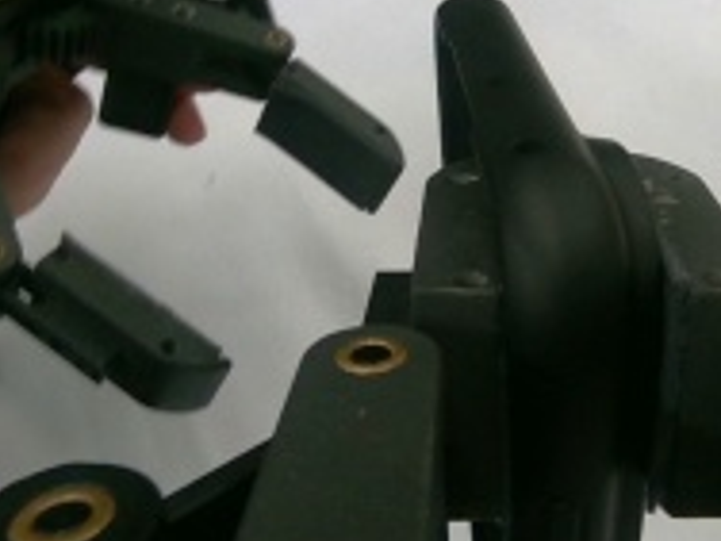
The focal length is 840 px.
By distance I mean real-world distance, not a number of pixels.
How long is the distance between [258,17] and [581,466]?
178 mm

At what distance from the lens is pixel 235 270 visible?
361mm

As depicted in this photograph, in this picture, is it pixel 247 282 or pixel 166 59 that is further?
pixel 247 282

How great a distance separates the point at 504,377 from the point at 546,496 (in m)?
0.015

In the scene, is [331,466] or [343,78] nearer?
[331,466]

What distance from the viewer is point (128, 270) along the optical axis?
15.38 inches

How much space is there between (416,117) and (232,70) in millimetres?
159

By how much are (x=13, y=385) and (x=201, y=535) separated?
0.336m

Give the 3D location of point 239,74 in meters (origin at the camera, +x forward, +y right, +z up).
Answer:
(0.220, -0.030, 0.050)

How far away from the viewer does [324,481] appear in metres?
0.061

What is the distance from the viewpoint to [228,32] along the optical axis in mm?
213

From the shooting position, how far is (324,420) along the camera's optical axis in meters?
0.067

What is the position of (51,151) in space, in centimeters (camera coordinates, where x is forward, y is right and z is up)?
(23.7, -8.1, 3.2)

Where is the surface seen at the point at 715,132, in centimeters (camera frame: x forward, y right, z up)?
(29.0, 13.1, 5.1)

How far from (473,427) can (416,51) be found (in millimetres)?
335

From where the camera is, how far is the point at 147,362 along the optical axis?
6.64 inches

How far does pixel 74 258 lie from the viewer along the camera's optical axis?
0.172 m

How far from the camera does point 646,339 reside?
0.079 m

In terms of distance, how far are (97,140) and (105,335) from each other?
12.31 inches

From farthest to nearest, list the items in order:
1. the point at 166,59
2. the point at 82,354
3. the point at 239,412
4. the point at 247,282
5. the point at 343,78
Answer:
the point at 343,78 → the point at 247,282 → the point at 239,412 → the point at 166,59 → the point at 82,354

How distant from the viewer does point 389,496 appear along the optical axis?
0.192 feet

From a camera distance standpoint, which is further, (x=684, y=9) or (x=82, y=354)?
(x=684, y=9)

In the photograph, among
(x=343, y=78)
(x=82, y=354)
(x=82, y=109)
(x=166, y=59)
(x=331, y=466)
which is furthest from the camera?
(x=343, y=78)
